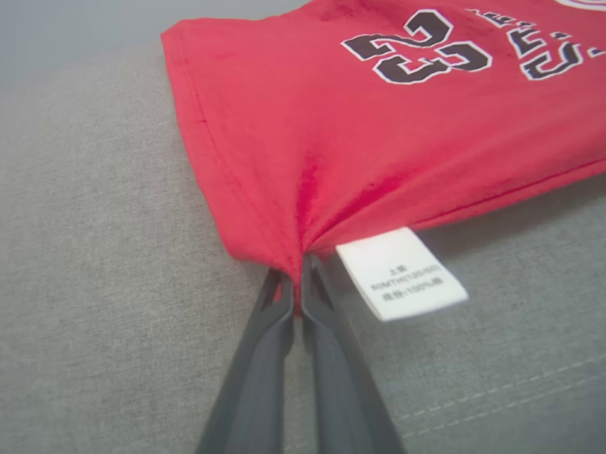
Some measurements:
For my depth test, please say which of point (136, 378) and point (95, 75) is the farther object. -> Point (95, 75).
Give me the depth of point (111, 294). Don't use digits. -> Fourteen centimetres.
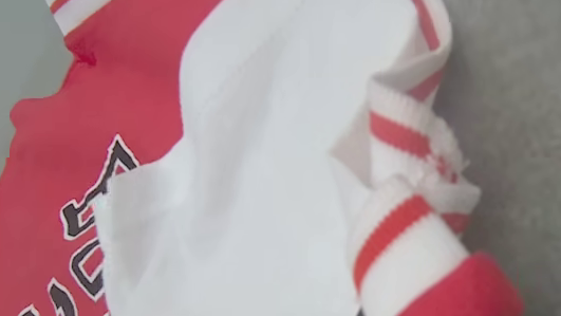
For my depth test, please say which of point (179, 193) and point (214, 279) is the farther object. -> Point (179, 193).
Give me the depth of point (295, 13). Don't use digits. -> Seventeen centimetres.
